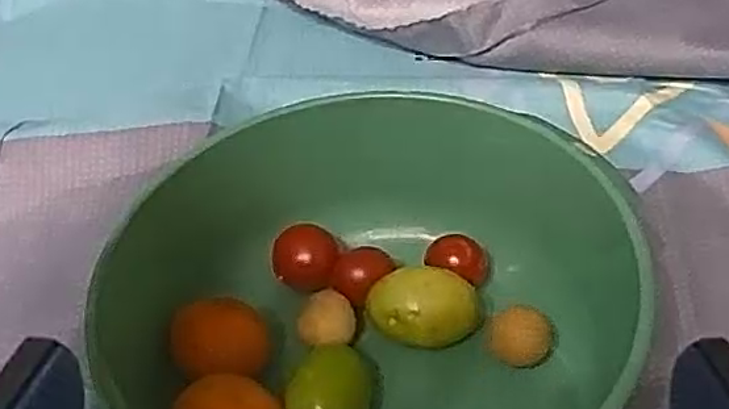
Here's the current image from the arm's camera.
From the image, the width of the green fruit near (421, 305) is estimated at 4.7 cm.
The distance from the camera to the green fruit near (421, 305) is 32.7 cm.
